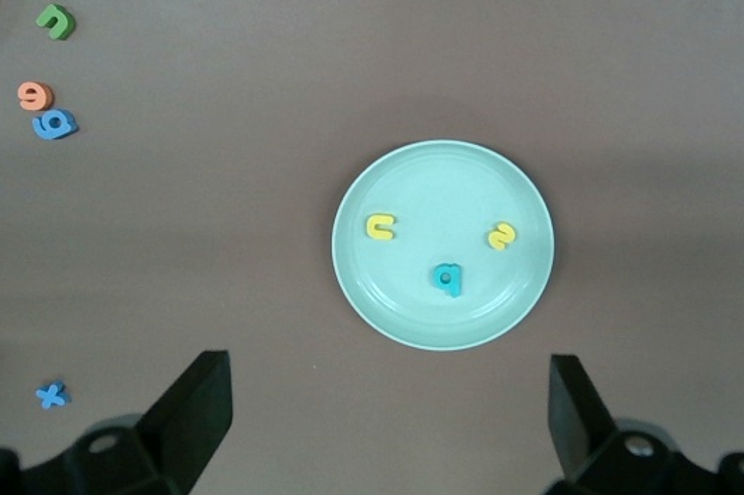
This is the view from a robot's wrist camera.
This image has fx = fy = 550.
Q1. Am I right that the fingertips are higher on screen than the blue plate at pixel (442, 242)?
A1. no

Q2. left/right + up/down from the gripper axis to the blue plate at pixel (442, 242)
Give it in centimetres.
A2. right by 2.5 centimetres and down by 4.9 centimetres

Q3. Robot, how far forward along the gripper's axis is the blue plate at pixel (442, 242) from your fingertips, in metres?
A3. 0.340 metres

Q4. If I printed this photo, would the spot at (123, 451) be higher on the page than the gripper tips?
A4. no

